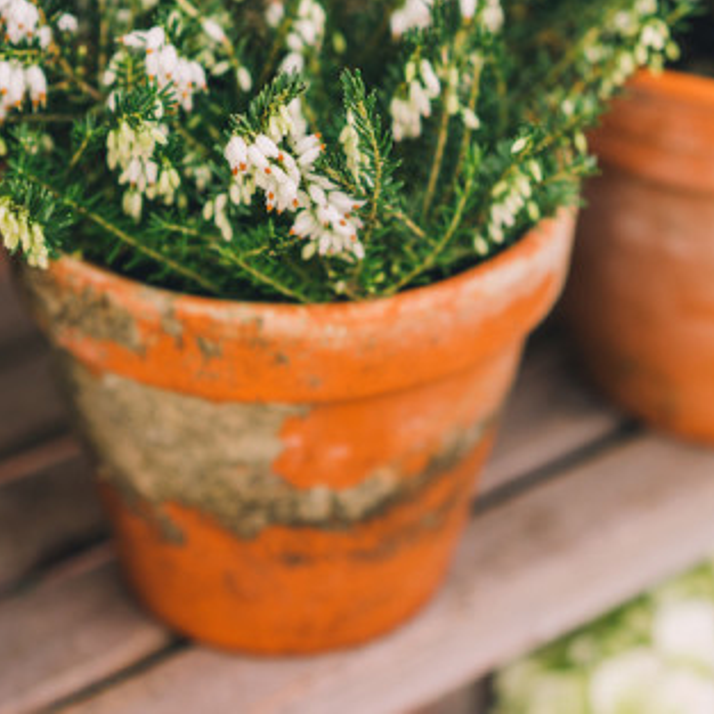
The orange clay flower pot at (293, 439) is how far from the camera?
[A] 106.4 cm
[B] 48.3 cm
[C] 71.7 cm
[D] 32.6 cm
C
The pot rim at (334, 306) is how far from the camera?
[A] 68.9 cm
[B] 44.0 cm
A
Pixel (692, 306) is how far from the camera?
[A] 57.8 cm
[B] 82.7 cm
B
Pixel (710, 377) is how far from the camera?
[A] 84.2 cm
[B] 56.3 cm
A
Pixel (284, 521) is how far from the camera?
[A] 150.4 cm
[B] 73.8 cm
B
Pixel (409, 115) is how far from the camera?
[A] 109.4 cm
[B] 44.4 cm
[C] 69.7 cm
C
